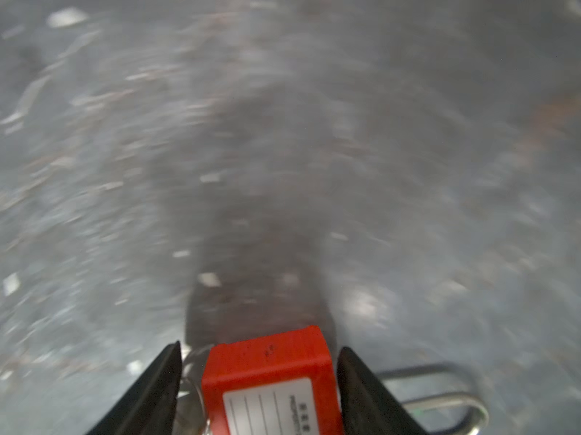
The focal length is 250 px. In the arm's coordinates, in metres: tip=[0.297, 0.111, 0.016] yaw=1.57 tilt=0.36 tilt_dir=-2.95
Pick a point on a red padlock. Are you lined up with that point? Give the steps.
Red padlock: pixel (272, 371)
Going straight down, the gripper lands at: (255, 356)
Gap right in the image ≈ 0.007 m
Gap up in the image ≈ 0.004 m
Image right, in the arm's axes = (cos(yaw), sin(yaw)) = (cos(1.57), sin(1.57)) = (0.001, 1.000)
Image up, in the arm's axes = (-sin(yaw), cos(yaw)) = (-1.000, 0.001)
Move = gap right × image right + gap up × image up = 0.007 × (0.001, 1.000) + 0.004 × (-1.000, 0.001) = (-0.004, 0.007) m
New position = tip + move = (0.297, 0.111) + (-0.004, 0.007) = (0.293, 0.118) m
Length of the move = √((-0.004)² + 0.007²) = 0.008 m
Lined up (within 0.02 m)? 0.008 < 0.02, so yes
